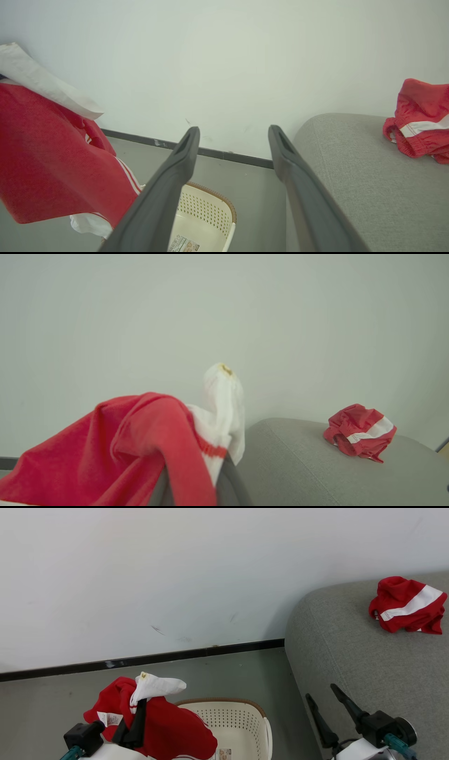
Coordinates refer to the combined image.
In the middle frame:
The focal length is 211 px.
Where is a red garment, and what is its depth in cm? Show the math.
Location: (359, 431)
Edge pixels: (349, 455), (369, 409)
Size in pixels = √((369 − 349)² + (455 − 409)²) = 50 px
Real size ≈ 12.5 cm
Distance = focal length × real size ÷ size in pixels = 211 × 12.5 ÷ 50 = 52.8 cm
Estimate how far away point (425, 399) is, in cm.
95.4
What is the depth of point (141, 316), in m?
0.47
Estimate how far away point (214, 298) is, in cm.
48.9
